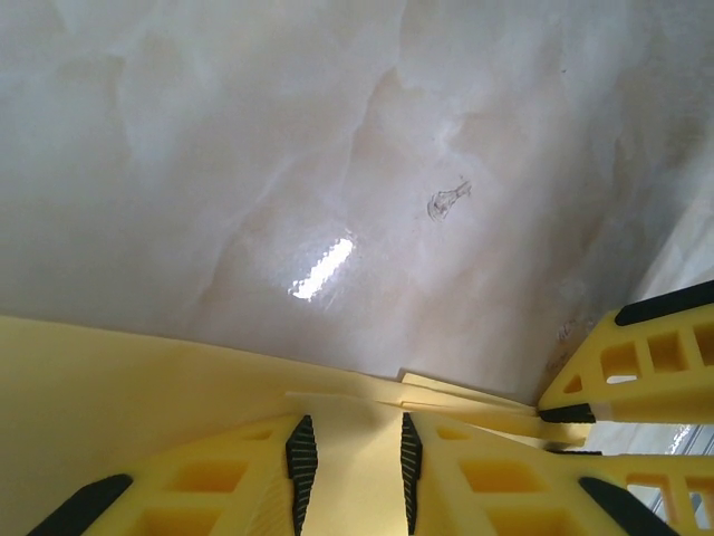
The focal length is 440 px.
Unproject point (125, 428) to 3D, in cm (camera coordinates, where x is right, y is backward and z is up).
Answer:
(-3.8, -7.3, -2.6)

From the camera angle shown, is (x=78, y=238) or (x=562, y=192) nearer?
(x=78, y=238)

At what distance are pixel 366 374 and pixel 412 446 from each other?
1.9 centimetres

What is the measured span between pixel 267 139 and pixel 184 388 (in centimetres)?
4.6

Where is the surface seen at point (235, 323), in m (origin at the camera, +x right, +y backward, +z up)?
(-0.021, -0.080, -0.009)

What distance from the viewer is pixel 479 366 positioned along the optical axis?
0.396ft

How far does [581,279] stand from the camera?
0.459 ft

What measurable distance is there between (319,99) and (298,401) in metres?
0.059

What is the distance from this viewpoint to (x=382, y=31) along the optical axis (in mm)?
83

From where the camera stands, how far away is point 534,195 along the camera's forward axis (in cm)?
11.8

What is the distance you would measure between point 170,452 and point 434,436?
45 mm

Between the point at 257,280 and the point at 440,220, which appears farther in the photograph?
the point at 440,220

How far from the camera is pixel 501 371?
12.7 cm

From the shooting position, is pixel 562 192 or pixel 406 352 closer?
pixel 406 352

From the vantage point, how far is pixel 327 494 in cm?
10.1

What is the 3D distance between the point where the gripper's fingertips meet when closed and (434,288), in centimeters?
3.8

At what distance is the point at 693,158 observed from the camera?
16.4cm

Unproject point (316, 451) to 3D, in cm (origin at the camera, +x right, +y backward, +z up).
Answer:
(-0.7, -9.5, -3.9)

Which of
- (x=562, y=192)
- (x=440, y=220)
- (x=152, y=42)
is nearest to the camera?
(x=152, y=42)

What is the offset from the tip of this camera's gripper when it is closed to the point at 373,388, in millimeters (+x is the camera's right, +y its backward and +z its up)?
(5, -7, 8)

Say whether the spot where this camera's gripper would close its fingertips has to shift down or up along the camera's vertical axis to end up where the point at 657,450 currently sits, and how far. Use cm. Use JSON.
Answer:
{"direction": "down", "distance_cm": 5.2}

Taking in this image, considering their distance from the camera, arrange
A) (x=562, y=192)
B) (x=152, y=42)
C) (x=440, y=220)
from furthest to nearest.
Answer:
1. (x=562, y=192)
2. (x=440, y=220)
3. (x=152, y=42)

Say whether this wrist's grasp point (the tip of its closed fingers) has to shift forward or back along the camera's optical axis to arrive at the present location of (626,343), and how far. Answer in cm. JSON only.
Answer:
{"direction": "forward", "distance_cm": 2.9}

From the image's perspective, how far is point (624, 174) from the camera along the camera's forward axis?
140 millimetres

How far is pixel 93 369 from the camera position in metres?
0.069

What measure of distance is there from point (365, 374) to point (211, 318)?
3.8 centimetres

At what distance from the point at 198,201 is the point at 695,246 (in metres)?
0.203
